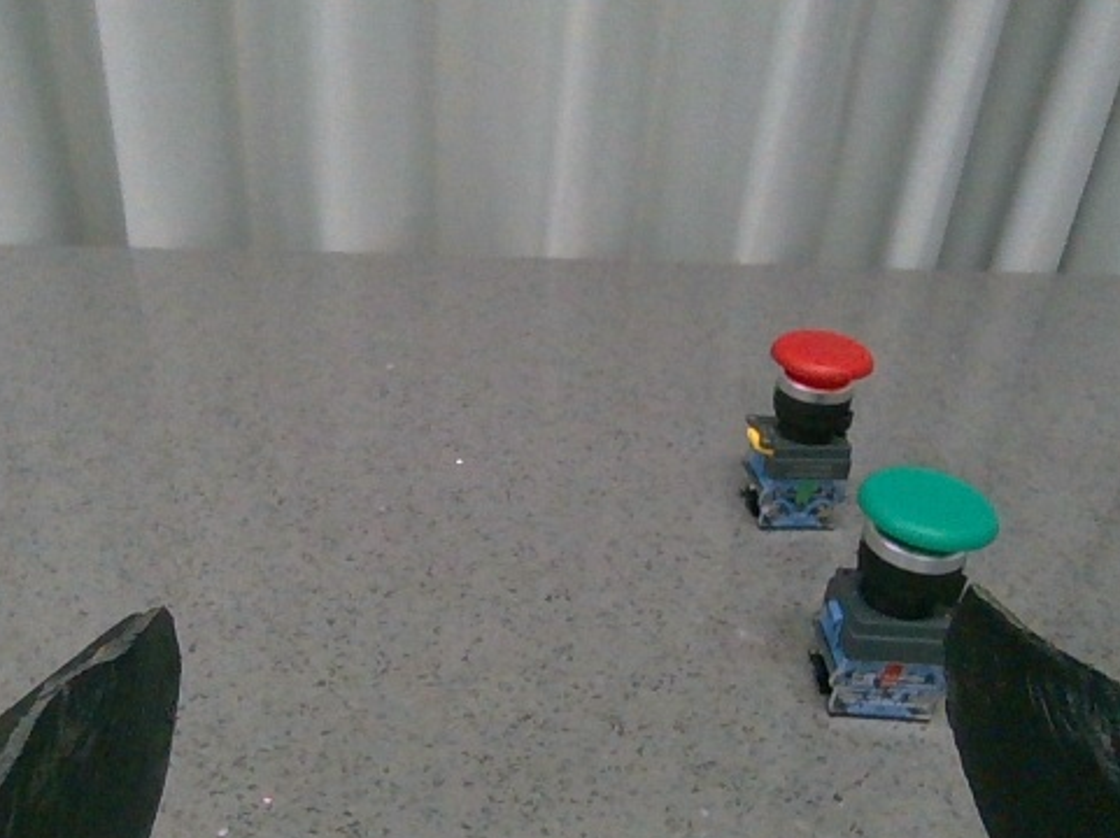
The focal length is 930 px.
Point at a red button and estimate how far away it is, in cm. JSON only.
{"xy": [825, 361], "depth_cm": 34.8}
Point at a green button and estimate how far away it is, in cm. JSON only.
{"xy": [923, 508], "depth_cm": 26.1}
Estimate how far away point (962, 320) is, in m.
0.60
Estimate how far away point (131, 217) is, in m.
0.66
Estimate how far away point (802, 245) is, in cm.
68.5
